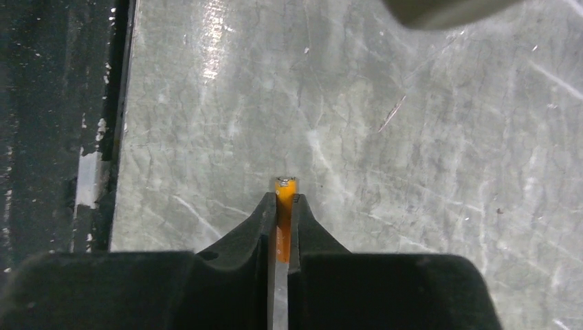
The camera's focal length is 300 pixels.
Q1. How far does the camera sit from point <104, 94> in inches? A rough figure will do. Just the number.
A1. 6

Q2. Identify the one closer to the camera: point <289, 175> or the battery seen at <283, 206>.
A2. battery seen at <283, 206>

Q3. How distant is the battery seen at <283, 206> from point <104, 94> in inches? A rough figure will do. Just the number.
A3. 4

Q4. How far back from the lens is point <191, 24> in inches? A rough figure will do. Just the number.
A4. 5

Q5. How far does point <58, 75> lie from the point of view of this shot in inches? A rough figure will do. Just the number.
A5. 6

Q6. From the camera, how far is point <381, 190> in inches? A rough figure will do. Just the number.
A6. 6

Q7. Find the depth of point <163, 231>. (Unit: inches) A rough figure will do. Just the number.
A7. 6

